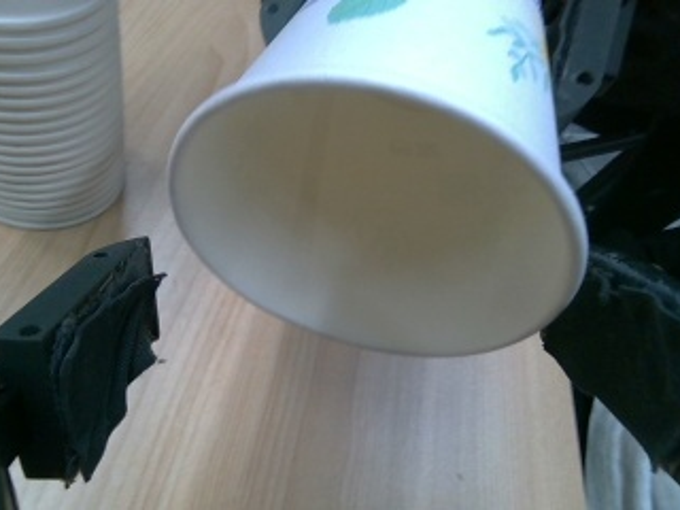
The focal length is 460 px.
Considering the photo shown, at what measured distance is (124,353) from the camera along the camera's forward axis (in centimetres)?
8.1

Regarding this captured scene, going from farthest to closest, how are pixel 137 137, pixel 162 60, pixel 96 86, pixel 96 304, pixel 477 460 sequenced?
pixel 162 60, pixel 137 137, pixel 477 460, pixel 96 86, pixel 96 304

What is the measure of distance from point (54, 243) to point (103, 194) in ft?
0.100

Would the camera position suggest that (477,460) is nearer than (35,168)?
No

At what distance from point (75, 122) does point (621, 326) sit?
17.8 cm

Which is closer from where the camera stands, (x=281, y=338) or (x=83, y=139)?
(x=83, y=139)

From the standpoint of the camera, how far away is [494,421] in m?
0.223

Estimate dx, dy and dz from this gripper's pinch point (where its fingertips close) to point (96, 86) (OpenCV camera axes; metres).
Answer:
(-0.090, -0.064, 0.049)

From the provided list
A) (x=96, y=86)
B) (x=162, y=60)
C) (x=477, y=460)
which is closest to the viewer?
(x=96, y=86)

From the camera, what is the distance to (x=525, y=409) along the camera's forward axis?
234mm

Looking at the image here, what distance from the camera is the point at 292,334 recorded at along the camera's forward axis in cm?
21.1

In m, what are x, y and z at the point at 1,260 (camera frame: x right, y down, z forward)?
(-0.144, 0.002, 0.184)

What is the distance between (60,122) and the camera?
0.159m

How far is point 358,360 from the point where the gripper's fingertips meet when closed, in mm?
115

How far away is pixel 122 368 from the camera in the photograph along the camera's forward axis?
8.1 centimetres

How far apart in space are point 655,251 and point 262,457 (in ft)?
1.196

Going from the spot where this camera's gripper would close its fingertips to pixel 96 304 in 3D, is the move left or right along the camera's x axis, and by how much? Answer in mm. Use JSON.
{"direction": "left", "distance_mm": 41}

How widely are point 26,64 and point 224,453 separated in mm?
151

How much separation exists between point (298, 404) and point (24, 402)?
0.142m

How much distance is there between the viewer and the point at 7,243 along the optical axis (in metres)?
0.189

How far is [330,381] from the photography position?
206mm

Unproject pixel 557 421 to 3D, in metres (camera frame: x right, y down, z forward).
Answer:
(0.107, 0.083, 0.236)

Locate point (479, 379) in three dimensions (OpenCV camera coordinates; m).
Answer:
(0.068, 0.061, 0.234)

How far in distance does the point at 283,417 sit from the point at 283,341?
3.4 centimetres

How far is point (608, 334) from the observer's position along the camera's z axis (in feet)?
0.283

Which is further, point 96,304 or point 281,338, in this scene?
point 281,338

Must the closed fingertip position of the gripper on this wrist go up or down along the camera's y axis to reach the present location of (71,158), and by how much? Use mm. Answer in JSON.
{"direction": "up", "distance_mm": 40}
